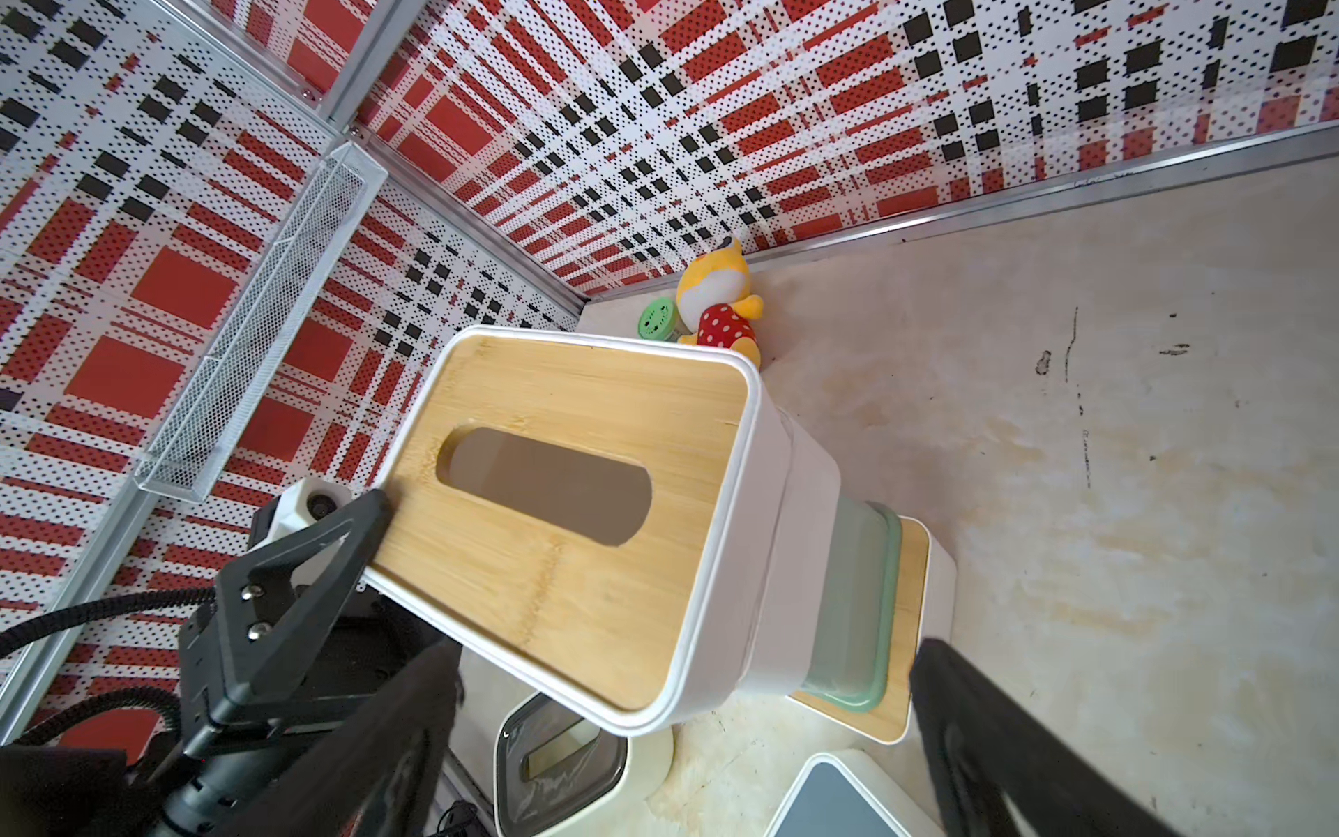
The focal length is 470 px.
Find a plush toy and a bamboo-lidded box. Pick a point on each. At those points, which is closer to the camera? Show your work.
Plush toy: at (713, 298), depth ~ 58.6 cm
Bamboo-lidded box: at (607, 594), depth ~ 16.5 cm
Compare the depths: 16.5 < 58.6
Closer: bamboo-lidded box
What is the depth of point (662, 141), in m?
0.577
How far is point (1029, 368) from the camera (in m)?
0.397
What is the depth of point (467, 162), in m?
0.701
